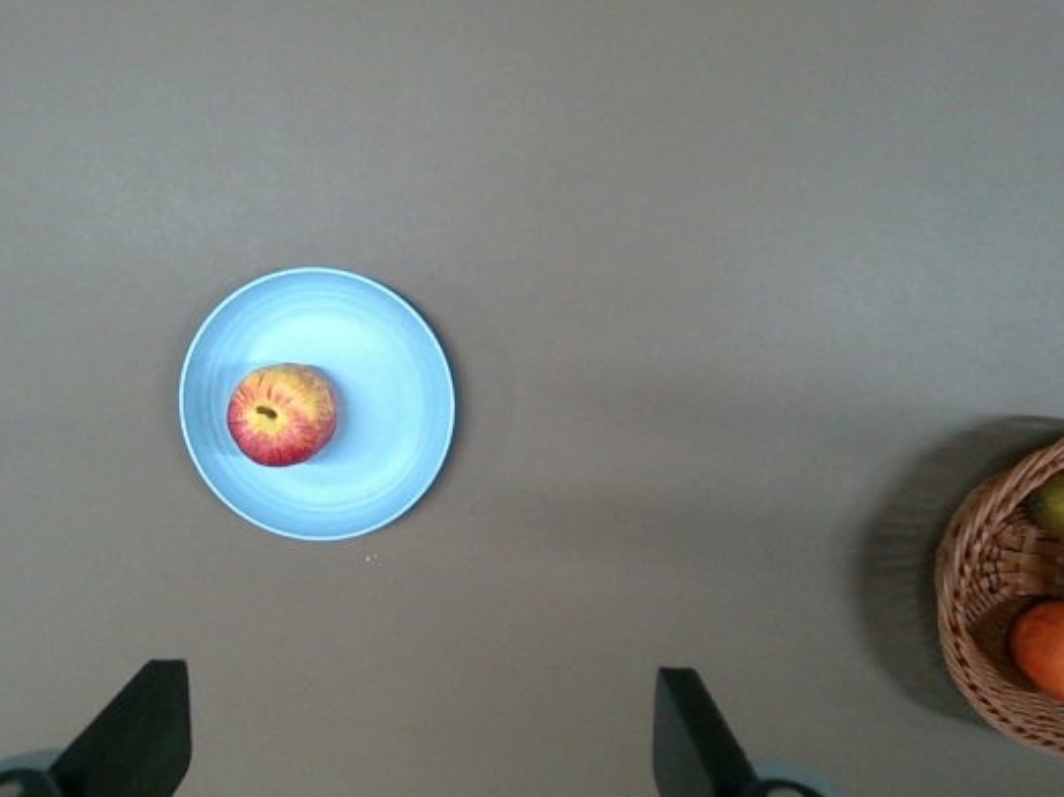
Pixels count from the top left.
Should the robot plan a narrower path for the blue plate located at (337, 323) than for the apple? No
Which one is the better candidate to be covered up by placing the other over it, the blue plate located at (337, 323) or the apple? The apple
